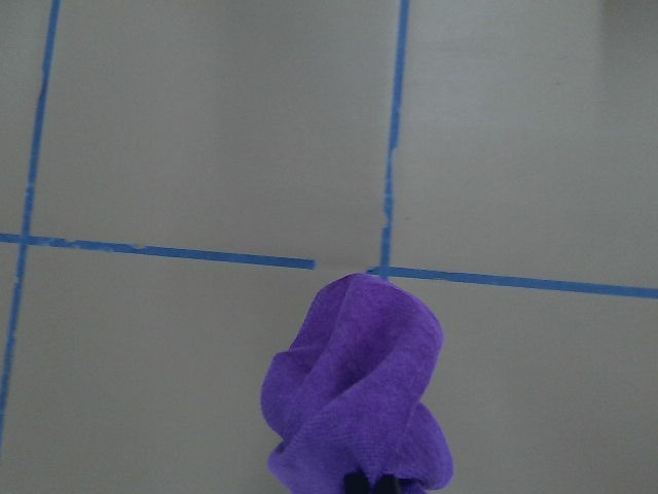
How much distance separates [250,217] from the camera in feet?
1.67

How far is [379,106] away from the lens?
20.15 inches

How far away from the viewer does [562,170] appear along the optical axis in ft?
1.61

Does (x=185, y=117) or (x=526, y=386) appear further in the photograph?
(x=185, y=117)

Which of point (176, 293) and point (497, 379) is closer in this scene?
point (497, 379)

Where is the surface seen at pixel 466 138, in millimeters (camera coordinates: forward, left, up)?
(502, -143, 113)

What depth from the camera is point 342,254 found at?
0.50m

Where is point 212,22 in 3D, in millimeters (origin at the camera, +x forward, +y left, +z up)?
(535, 133, 252)

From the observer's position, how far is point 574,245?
1.585 ft

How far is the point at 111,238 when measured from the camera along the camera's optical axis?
518 millimetres

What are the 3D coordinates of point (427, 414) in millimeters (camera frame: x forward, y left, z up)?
(176, -36, -62)

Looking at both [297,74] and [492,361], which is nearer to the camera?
[492,361]

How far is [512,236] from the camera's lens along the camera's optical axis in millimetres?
488

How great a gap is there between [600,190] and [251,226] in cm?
36.4

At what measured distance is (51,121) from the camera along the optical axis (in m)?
0.54

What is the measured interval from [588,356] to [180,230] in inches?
17.28

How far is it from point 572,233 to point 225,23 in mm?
437

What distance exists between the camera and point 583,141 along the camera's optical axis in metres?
0.49

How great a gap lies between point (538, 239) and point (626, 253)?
0.09 m

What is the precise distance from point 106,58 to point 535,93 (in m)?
0.48

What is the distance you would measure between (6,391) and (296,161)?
1.306ft
